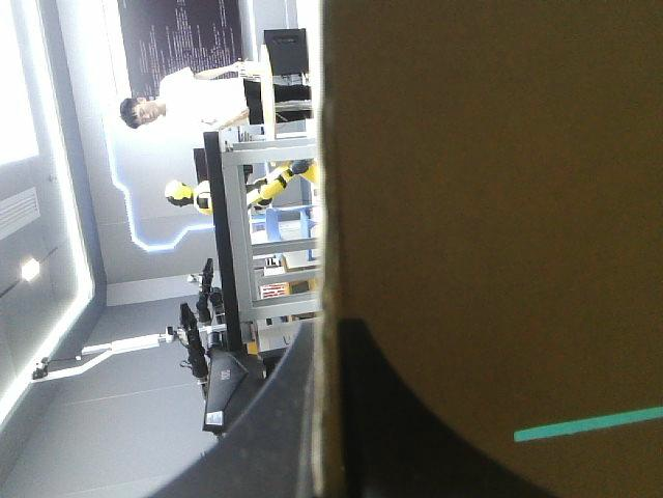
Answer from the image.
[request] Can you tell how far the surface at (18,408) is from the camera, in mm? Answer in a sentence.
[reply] The distance between the lens and the surface at (18,408) is 3716 mm.
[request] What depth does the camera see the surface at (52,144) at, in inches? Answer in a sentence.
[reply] Looking through the camera, the surface at (52,144) is about 181.8 in away.
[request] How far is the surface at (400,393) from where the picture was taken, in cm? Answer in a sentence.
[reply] Seen from the camera, the surface at (400,393) lies at a depth of 8.4 cm.
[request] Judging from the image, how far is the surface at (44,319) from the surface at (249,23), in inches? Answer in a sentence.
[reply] Taking depth into account, the surface at (44,319) and the surface at (249,23) are 122.4 in apart.
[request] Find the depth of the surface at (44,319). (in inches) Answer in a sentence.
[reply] Measured from the camera, the surface at (44,319) is 174.5 in away.
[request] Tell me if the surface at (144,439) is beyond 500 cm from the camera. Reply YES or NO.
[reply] NO
